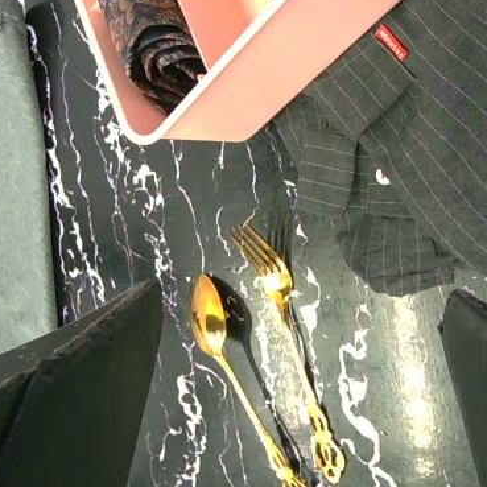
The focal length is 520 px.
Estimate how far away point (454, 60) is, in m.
0.27
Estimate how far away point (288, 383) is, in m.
0.40
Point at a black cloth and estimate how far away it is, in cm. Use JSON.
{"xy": [453, 155], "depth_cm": 27.6}
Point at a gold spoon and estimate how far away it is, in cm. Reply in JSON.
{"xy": [207, 306], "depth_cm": 42.4}
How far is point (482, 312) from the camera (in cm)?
11.8
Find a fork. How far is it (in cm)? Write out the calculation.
Pixel: (277, 283)
Opposite edges: (250, 225), (342, 473)
Apparent size = √((342 − 250)² + (473 − 225)²) = 265 px
True size ≈ 19.6 cm
Depth = focal length × true size / apparent size = 520 × 19.6 / 265 = 38.5 cm
